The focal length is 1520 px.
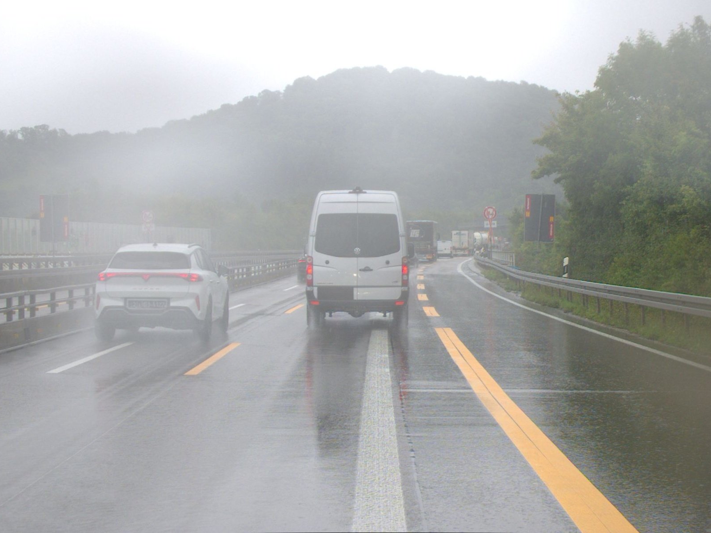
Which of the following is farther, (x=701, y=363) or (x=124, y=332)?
(x=124, y=332)

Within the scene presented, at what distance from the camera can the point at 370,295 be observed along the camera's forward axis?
28.1 metres

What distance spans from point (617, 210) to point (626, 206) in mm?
3503

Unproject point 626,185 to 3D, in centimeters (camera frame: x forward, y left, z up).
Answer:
(5896, -1054, 311)

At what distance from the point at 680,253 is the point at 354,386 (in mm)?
19305

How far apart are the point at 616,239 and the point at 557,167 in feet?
15.3

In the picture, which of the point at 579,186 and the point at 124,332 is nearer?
the point at 124,332

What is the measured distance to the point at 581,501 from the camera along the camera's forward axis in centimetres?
928

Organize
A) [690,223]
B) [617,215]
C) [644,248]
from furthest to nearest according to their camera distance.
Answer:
[617,215], [644,248], [690,223]

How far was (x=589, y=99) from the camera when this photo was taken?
66046mm

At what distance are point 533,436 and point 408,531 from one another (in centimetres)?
438

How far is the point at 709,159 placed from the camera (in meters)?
45.6

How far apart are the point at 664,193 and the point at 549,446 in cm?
3696

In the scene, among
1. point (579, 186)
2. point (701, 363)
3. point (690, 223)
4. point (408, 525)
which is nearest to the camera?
point (408, 525)

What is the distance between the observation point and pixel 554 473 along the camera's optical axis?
415 inches

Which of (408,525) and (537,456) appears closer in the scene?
(408,525)

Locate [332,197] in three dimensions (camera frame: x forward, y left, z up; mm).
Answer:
(28230, 431, 1274)

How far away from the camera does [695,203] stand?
44.6m

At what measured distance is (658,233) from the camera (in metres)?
53.4

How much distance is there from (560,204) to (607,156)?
2819mm

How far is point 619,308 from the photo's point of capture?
32.8m

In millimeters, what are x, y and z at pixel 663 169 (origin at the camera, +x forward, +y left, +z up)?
(47253, -9585, 2998)

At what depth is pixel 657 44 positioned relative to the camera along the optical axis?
59558 mm
